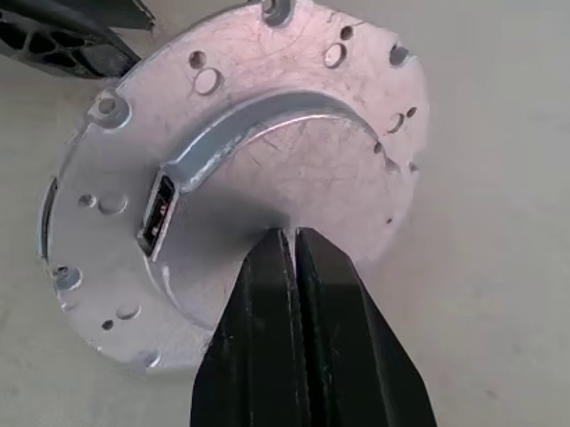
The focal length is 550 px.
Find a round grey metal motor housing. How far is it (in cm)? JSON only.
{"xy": [280, 114], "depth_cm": 9.9}
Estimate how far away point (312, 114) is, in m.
0.100
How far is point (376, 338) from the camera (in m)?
0.070
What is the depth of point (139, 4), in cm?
20.2
